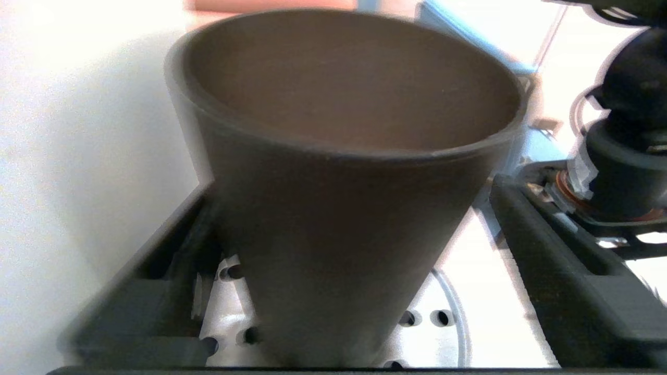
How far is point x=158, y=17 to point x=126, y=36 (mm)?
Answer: 13 millimeters
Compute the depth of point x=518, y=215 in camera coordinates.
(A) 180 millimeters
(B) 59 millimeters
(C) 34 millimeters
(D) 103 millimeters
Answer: (D)
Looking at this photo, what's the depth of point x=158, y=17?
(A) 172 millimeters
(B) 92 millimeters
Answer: (B)
